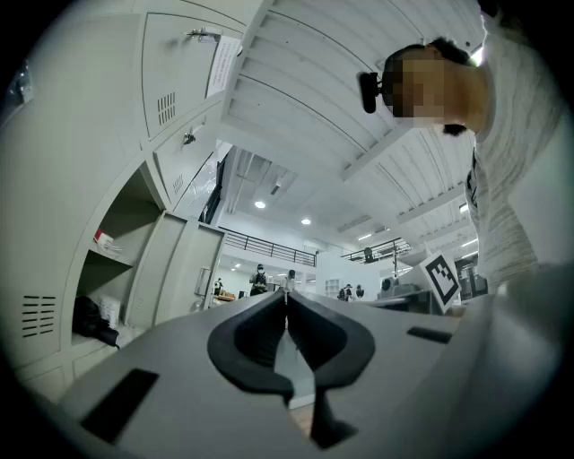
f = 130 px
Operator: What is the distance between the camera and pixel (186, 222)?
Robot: Around 0.431 meters
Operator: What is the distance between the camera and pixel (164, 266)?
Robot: Around 0.350 meters
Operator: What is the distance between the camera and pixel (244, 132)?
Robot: Around 1.303 meters
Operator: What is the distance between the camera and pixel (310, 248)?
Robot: Around 6.070 meters
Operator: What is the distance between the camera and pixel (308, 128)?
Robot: Around 1.425 meters
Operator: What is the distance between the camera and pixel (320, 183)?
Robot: Around 2.036 meters
